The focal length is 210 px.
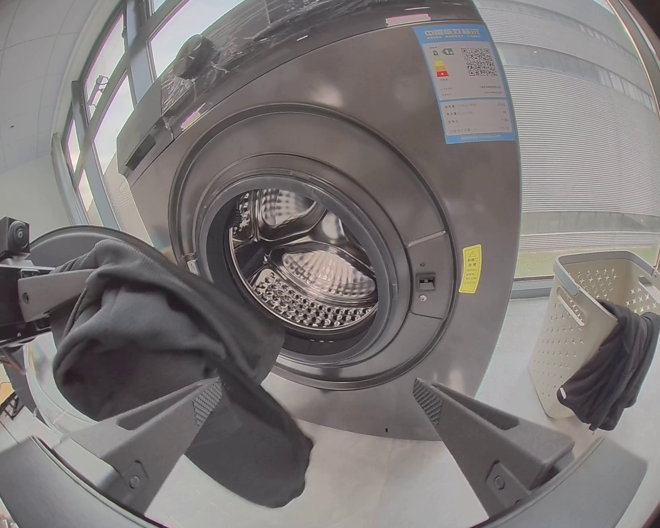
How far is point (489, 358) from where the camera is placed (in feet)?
0.76

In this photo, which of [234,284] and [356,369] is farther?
[234,284]

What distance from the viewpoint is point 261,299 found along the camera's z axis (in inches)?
17.22

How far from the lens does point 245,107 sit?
0.18 m

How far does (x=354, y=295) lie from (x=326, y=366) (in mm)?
287

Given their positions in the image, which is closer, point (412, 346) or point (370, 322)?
point (412, 346)

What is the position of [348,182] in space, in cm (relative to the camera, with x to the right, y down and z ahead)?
(1.9, -8.3, 20.4)

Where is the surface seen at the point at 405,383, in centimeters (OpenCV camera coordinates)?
(12.7, 19.4, 30.0)

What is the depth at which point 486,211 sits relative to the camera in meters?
0.17

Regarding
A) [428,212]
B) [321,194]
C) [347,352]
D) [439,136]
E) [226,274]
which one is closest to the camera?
[439,136]

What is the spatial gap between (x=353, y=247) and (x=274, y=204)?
0.850 feet

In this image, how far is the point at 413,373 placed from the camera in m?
0.28

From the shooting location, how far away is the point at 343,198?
21.0 cm

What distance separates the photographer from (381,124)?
0.533ft

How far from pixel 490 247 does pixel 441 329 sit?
0.382ft

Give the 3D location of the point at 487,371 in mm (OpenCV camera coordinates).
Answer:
(238, 153, 243)

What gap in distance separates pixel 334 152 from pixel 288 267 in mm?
494

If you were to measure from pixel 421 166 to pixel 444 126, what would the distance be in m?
0.04

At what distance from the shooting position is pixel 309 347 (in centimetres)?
37.8

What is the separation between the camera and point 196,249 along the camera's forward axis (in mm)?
319

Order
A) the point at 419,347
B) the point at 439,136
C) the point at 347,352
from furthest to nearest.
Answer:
the point at 347,352 → the point at 419,347 → the point at 439,136

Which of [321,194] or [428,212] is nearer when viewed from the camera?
[428,212]

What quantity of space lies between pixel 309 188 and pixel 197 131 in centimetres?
17.0
